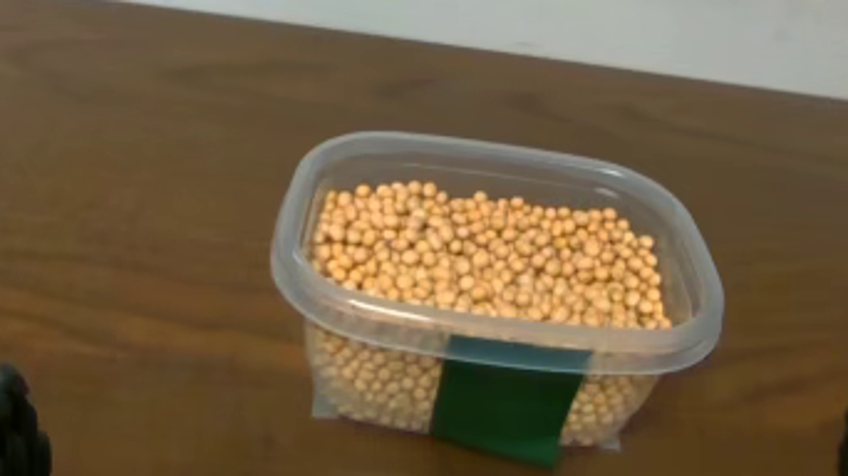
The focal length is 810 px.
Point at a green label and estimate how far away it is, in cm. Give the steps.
Position in the image: (502, 405)
Edge pixels: (442, 379), (568, 410)
Apparent size = √((568 - 442)² + (410 - 379)²) = 130 px
Real size ≈ 4.5 cm
Depth = focal length · real size / apparent size = 810 · 4.5 / 130 = 28.0 cm
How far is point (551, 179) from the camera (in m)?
0.345
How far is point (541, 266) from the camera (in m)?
0.313
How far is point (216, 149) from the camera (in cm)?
45.2
